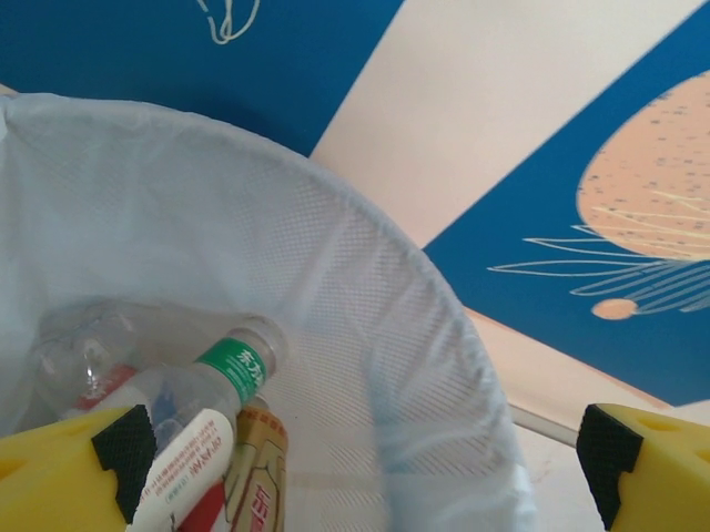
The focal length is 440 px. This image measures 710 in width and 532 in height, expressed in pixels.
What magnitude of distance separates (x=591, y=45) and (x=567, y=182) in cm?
9.5

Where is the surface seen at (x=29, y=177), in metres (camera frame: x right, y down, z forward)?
(-0.121, -0.032, 0.160)

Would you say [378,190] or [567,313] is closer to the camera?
[378,190]

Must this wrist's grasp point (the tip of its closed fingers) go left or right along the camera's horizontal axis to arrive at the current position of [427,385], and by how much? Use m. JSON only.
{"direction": "right", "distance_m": 0.034}

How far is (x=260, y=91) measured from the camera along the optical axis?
0.932 feet

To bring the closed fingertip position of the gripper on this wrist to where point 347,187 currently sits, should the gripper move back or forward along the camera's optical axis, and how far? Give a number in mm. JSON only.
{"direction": "forward", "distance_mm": 114}

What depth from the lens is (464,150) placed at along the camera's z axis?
29.5cm

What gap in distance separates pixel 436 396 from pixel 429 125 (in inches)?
6.77

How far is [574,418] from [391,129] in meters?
0.516

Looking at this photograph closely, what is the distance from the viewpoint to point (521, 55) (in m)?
0.241

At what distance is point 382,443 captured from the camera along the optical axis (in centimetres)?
24.1

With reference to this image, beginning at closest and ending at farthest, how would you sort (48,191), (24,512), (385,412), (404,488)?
1. (24,512)
2. (48,191)
3. (404,488)
4. (385,412)

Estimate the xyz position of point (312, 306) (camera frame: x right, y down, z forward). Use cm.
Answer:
(-2.6, 2.4, 25.7)

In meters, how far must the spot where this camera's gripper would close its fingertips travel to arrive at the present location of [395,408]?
0.148

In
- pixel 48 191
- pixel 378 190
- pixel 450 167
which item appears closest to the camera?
pixel 48 191

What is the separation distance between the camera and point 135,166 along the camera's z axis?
18.4 cm

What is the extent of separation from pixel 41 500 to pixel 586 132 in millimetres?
305

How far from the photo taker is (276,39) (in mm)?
256

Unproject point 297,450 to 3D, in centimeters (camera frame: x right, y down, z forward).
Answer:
(-4.1, 13.1, 30.6)

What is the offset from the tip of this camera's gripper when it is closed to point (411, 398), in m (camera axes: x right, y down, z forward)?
(0.027, 0.034, 0.130)

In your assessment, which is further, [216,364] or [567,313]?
[567,313]

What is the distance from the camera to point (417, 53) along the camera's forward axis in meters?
0.249

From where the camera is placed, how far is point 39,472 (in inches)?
2.56

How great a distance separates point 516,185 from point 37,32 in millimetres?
333

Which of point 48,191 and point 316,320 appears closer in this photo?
point 48,191

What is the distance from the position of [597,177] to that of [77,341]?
340mm

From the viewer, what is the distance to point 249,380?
258 millimetres
